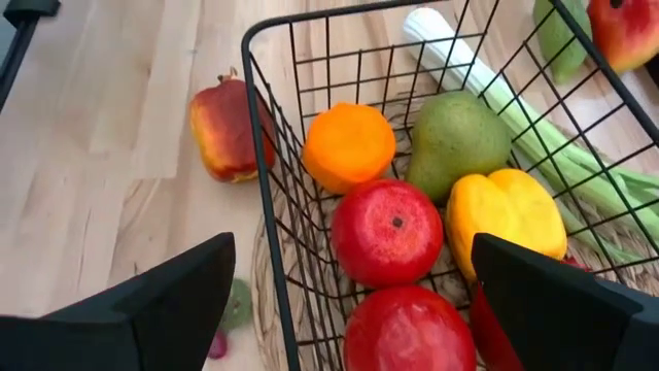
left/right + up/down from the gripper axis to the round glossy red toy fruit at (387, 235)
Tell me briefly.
It's 2.8 centimeters to the right and 4.7 centimeters down.
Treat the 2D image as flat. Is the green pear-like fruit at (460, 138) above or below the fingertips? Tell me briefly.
In the 2D image, the green pear-like fruit at (460, 138) is above the fingertips.
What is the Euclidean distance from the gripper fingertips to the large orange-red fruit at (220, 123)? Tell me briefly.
Close to 19.8 centimeters.
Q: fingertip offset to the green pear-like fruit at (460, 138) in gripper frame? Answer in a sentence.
It needs 9.0 centimeters to the right, 0.2 centimeters up and 15.2 centimeters forward.
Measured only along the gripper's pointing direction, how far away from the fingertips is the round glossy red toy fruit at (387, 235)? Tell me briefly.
About 9.2 centimeters, forward only.
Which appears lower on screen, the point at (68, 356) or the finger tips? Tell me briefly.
In the photo, the point at (68, 356) appears lower than the finger tips.
